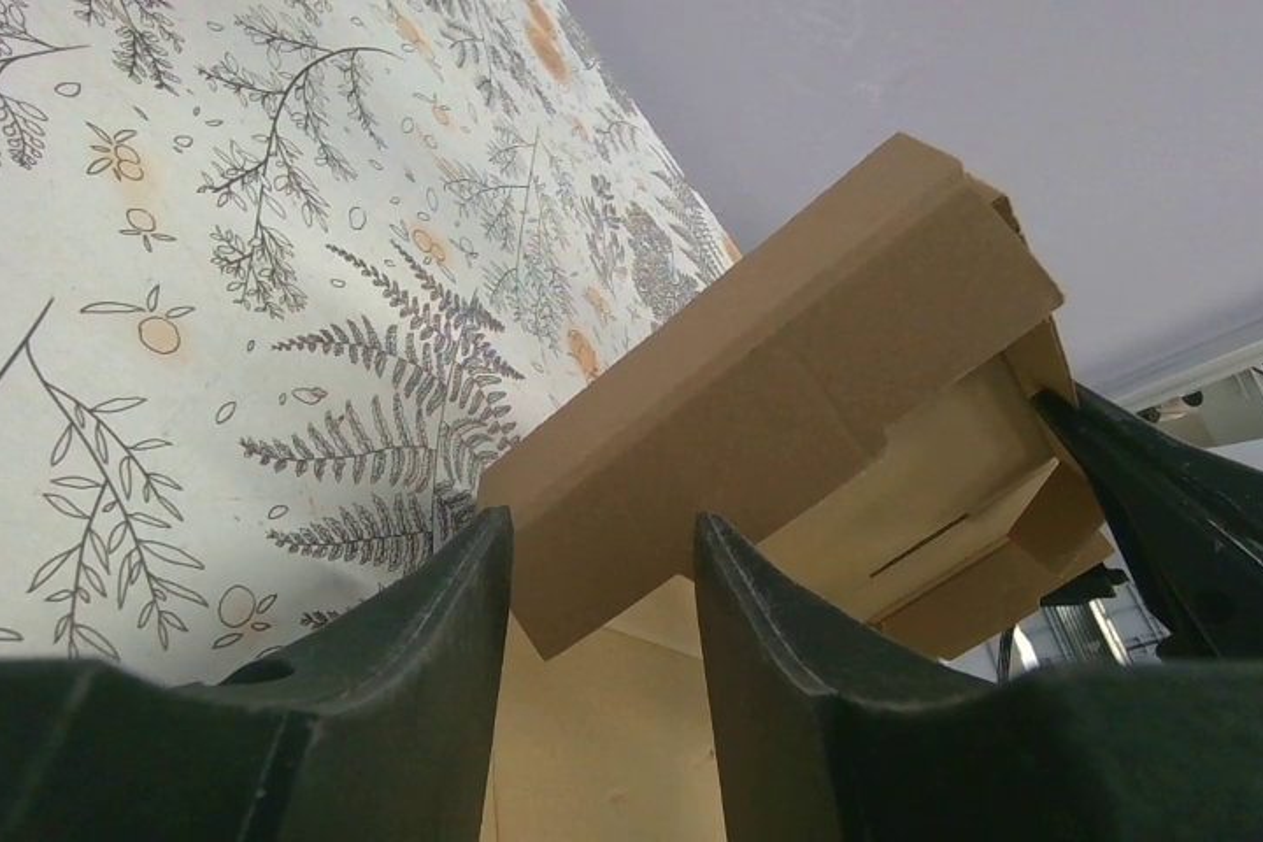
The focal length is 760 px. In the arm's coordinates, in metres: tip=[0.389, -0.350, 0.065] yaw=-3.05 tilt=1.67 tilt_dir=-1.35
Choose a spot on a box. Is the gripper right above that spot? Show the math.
Box: pixel (813, 413)
Where the gripper would land: (555, 551)
Error right in the image ~ 0.012 m
Error up in the image ~ 0.015 m
Image right, in the arm's axes = (cos(yaw), sin(yaw)) = (cos(-3.05), sin(-3.05)) = (-0.996, -0.091)
Image up, in the arm's axes = (-sin(yaw), cos(yaw)) = (0.091, -0.996)
Move = error right * image right + error up * image up = 0.012 * (-0.996, -0.091) + 0.015 * (0.091, -0.996) = (-0.011, -0.016) m
Target = tip + move = (0.389, -0.350) + (-0.011, -0.016) = (0.378, -0.366) m
Distance to move = sqrt((-0.011)**2 + (-0.016)**2) = 0.019 m
Lined up (within 0.02 m)? 0.019 < 0.02, so yes
